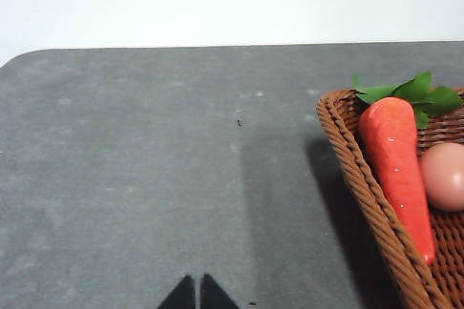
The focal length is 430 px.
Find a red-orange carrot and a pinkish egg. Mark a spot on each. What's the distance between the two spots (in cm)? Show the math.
Red-orange carrot: pixel (387, 127), depth ≈ 31.7 cm
Pinkish egg: pixel (453, 170), depth ≈ 29.4 cm
Difference in the image plane ≈ 4.7 cm
Depth difference = 31.7 - 29.4 = 2.3 cm
Distance = sqrt(difference in the image plane^2 + depth difference^2) = sqrt(4.7^2 + 2.3^2) = 5.2 cm
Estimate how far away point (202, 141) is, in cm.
43.7
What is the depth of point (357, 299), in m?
0.264
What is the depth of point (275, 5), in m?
0.656
